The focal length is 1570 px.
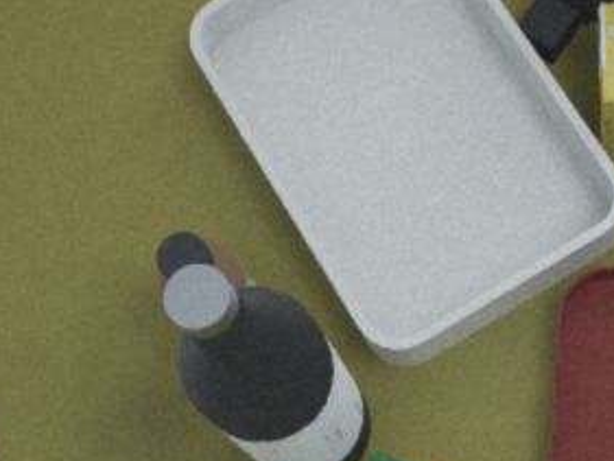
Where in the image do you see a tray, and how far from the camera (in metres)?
(409, 129), 1.027 metres

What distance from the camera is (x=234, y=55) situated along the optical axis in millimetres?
1065

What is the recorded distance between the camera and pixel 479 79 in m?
1.029

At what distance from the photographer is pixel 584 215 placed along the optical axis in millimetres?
988

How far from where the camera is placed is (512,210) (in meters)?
0.997

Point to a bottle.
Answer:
(267, 376)

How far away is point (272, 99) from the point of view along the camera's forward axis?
3.447 ft

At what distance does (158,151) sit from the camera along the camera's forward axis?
105.6cm

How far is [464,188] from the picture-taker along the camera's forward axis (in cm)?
100.8
